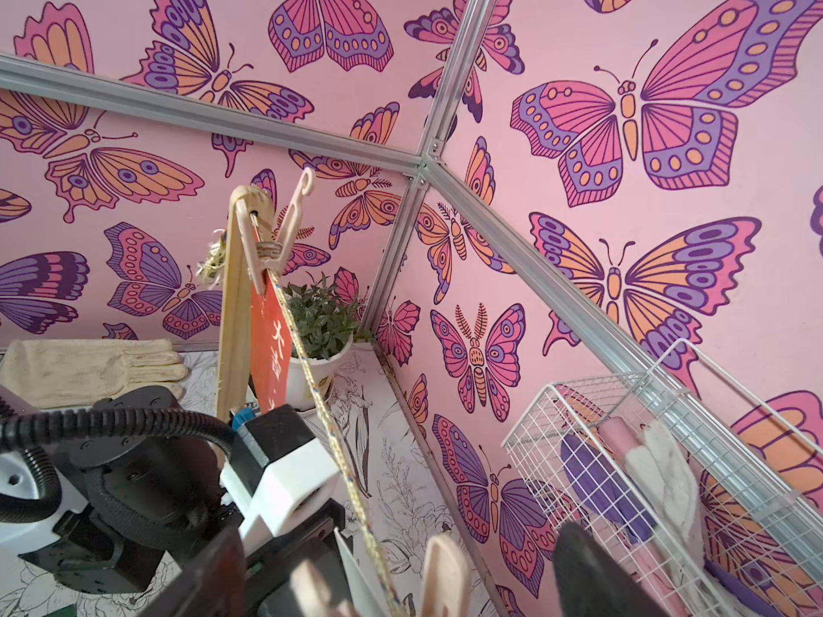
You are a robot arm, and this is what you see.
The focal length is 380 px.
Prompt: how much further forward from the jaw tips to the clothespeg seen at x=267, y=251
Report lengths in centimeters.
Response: 15.7

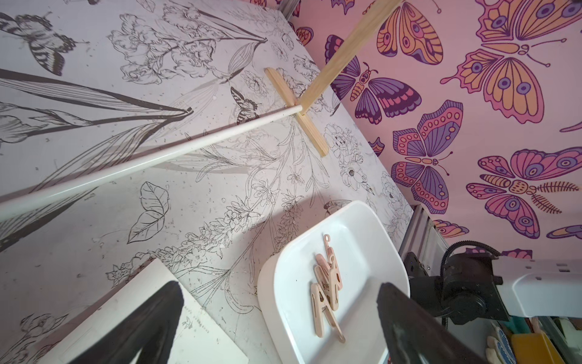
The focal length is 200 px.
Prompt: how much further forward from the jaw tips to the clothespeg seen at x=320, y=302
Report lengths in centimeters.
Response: 11.7

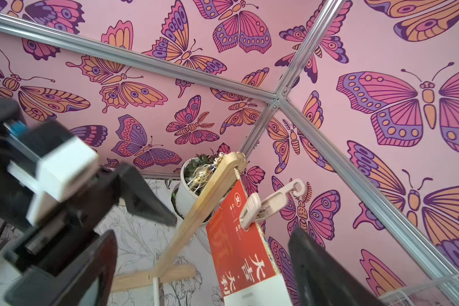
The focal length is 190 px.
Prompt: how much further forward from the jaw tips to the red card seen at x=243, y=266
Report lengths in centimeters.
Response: 5.7

